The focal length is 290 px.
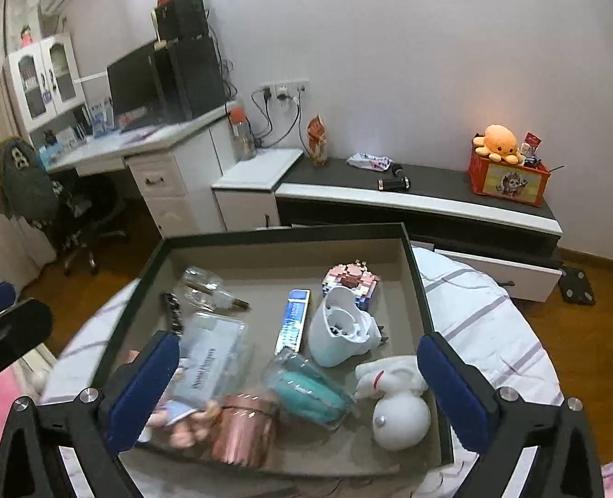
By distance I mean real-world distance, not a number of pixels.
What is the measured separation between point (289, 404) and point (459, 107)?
4.003 feet

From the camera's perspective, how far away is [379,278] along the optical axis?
29.6cm

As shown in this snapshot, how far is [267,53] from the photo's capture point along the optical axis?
1.049m

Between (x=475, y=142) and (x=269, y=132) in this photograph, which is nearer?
(x=475, y=142)

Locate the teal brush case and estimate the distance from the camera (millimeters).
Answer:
(309, 388), 176 millimeters

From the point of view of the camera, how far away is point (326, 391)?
0.175 metres

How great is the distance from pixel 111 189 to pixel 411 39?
1.912 m

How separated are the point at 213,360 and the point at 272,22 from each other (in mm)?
1296

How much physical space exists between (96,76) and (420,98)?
80.12 inches

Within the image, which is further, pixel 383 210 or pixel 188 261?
pixel 383 210

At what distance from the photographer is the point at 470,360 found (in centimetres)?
20.5

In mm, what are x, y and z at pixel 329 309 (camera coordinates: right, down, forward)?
(18, 47, 220)

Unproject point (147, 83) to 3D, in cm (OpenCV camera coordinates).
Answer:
(-81.3, -86.2, 112.4)

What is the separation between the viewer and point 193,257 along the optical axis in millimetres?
321

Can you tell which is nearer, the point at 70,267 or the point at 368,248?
the point at 368,248

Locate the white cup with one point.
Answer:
[341,328]

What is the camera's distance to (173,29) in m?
0.805

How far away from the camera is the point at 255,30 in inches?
38.57

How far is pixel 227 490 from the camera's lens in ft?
0.487
